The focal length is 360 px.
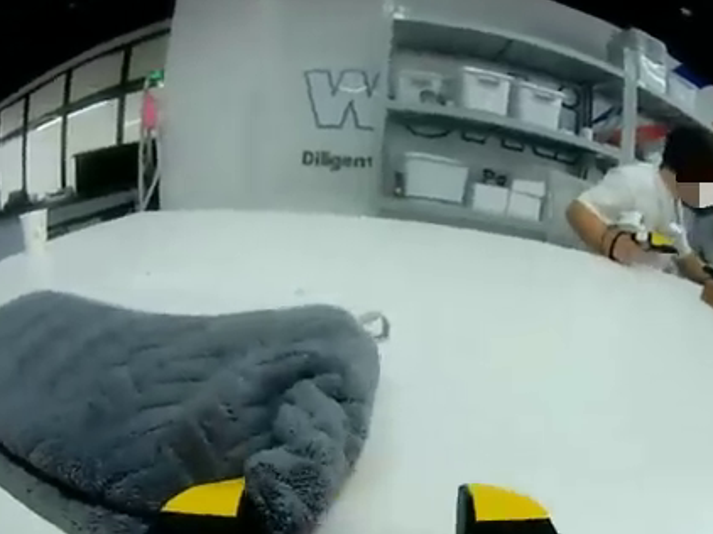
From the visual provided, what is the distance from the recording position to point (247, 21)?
7.296 ft

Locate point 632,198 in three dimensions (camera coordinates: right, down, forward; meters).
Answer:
(0.916, -0.270, 0.922)

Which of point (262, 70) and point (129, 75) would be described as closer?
point (262, 70)

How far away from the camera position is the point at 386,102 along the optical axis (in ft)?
5.91

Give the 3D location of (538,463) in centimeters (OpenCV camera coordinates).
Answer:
(9.7, 9.9, 14.9)

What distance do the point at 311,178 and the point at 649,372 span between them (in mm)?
2524

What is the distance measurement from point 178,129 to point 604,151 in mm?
2969

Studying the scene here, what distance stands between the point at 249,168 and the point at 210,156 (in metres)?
0.34

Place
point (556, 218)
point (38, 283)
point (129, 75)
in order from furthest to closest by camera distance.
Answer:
point (129, 75) → point (556, 218) → point (38, 283)

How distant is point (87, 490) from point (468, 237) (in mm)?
815

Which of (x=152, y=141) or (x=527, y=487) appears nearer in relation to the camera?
(x=527, y=487)

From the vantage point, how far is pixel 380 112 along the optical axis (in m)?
1.81

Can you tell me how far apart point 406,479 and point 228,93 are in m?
2.86

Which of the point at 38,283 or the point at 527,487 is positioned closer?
the point at 527,487

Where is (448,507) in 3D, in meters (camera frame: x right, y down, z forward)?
(0.041, 0.101, 0.124)

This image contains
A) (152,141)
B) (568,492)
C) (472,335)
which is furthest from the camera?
(152,141)

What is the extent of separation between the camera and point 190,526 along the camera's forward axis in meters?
0.07

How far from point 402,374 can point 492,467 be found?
0.311 ft

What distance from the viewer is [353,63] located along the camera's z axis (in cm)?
233.8

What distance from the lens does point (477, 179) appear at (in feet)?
8.11

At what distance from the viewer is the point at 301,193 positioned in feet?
8.58

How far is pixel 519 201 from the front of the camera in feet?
7.00

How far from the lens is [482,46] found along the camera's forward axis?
193.2cm
